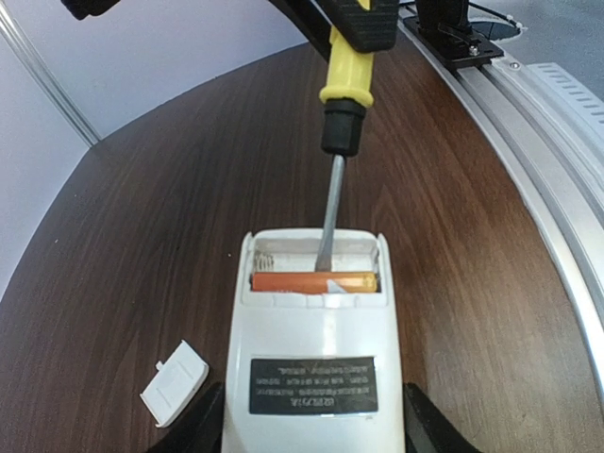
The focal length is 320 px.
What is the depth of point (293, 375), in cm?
8.6
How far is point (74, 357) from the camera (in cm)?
21.2
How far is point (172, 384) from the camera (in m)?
0.164
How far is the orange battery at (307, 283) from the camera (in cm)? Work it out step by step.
True size ≈ 4.3 cm
Edge pixels: (251, 283), (377, 283)
Size in the image = 377 - 251 = 126 px
Depth = focal length × true size / size in the image = 320 × 4.3 / 126 = 10.9 cm
